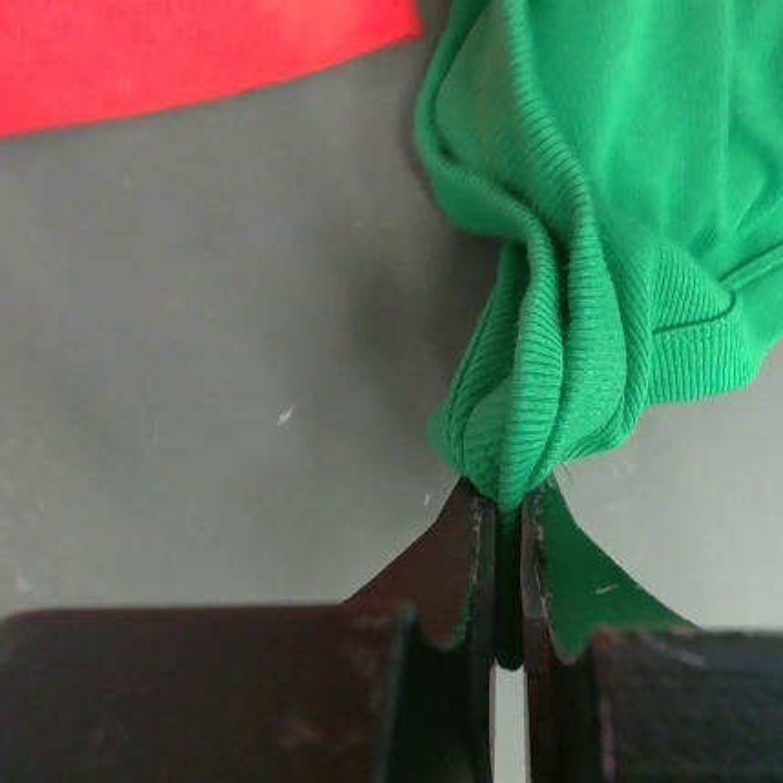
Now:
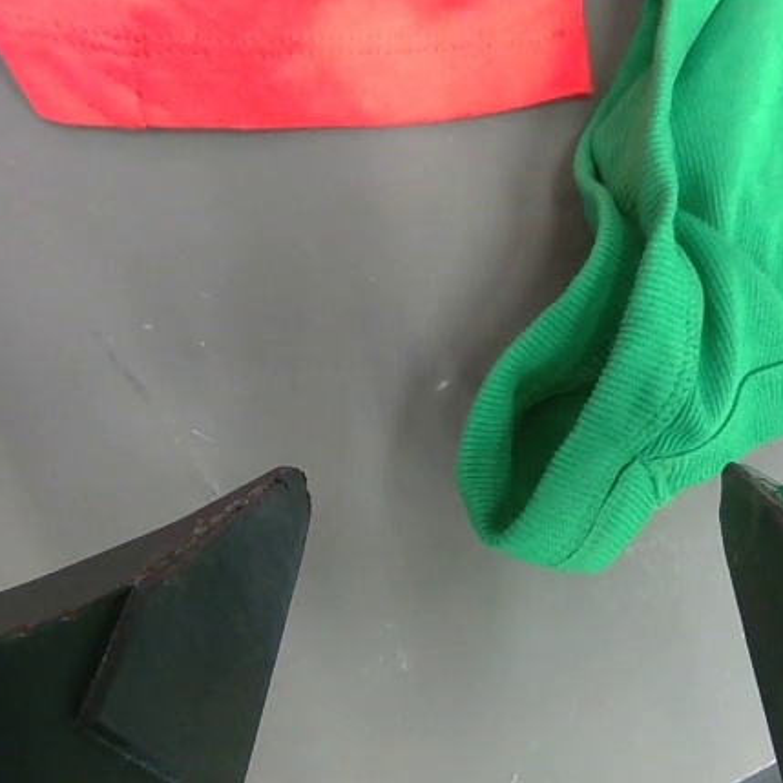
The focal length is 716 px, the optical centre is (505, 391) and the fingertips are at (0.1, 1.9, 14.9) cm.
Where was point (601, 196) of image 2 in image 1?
[458, 171]
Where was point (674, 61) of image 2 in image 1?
out of view
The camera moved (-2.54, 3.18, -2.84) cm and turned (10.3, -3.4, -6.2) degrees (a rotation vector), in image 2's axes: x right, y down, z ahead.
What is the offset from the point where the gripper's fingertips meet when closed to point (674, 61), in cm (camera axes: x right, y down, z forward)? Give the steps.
In image 1: out of view, so can't triangulate
Estimated depth ≈ 17.0 cm
Right of the camera = (x − centre x) × depth ÷ focal length = (674 − 505) × 17.0 ÷ 716 = 4.0 cm
Down from the camera = (y − centre y) × depth ÷ focal length = (61 − 391) × 17.0 ÷ 716 = -7.8 cm
Offset = (right, down, depth) − fingertips = (4.0, -7.8, 17.0) − (0.1, 1.9, 14.9) = (3.9, -9.7, 2.1) cm
If I closed now, would that point be between the fingertips? no
